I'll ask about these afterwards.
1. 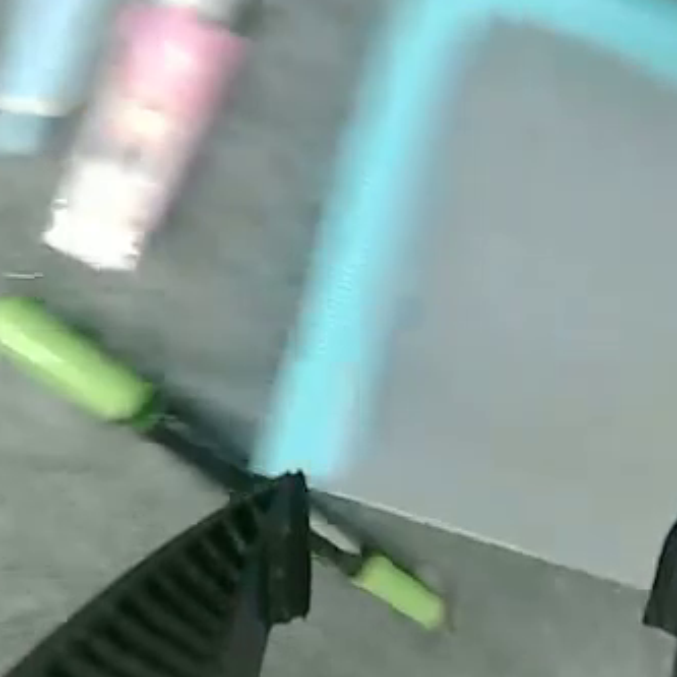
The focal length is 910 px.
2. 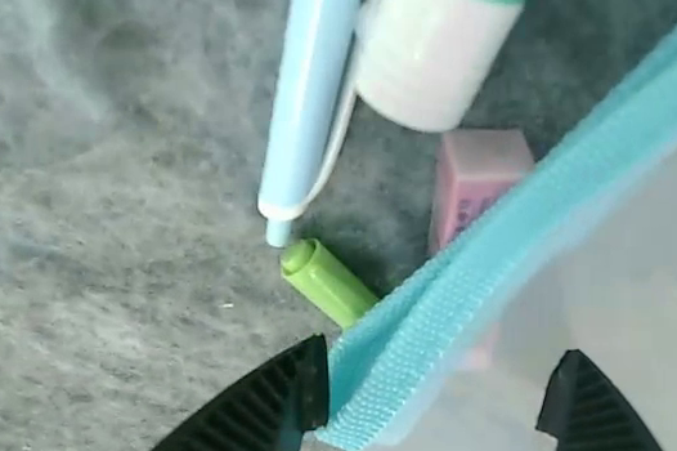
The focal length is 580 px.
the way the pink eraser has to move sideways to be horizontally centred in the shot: left.
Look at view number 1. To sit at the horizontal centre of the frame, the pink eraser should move right.
